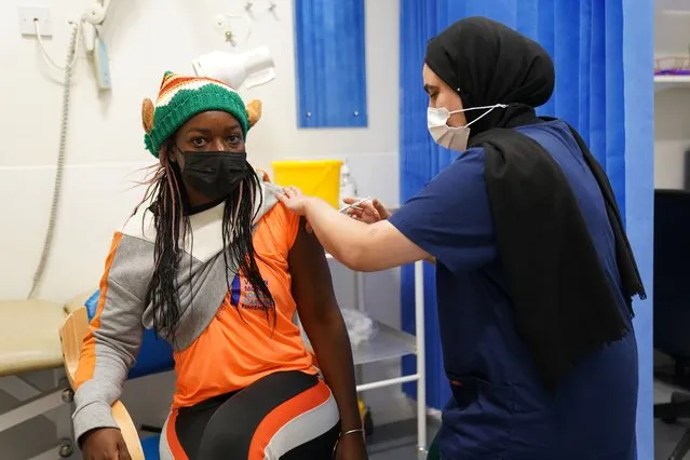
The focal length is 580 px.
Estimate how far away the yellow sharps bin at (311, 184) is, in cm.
193.9
